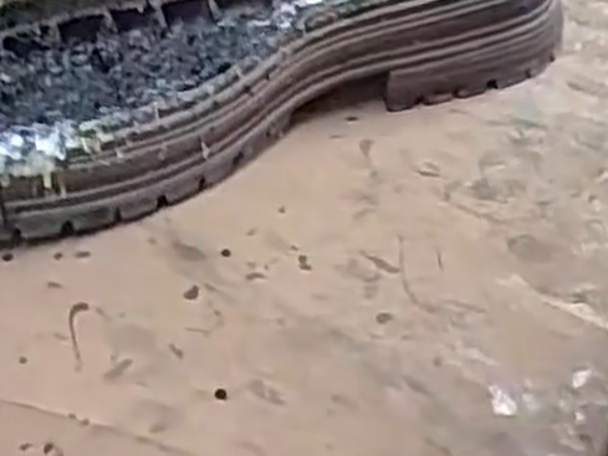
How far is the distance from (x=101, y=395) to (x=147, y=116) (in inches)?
3.35

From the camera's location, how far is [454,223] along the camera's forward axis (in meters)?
0.29

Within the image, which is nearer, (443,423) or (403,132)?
(443,423)

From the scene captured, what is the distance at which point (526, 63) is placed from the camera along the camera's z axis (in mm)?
343

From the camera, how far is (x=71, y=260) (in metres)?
0.27

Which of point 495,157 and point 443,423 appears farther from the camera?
point 495,157

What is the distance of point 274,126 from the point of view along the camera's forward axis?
30.8cm

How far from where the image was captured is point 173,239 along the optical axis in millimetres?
280

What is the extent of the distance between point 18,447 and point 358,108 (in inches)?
6.53

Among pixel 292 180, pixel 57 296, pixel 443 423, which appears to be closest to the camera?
pixel 443 423

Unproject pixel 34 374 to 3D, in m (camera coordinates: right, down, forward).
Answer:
(-0.067, 0.037, 0.238)

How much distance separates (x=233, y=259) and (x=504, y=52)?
13.1 centimetres

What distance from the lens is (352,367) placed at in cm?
24.2

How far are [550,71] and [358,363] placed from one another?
0.16 m

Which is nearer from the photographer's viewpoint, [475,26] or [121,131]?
[121,131]

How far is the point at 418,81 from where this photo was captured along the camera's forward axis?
0.33 meters

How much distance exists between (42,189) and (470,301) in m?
0.12

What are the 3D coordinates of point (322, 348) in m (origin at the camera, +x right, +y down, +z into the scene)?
(0.005, 0.031, 0.247)

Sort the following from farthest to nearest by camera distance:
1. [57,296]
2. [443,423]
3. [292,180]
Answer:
[292,180]
[57,296]
[443,423]

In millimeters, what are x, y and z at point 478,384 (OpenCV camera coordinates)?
(42, 38, 238)

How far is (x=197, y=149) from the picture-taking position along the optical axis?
285 mm

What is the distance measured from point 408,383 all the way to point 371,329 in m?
0.02

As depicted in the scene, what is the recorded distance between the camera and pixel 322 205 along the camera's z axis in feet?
0.95
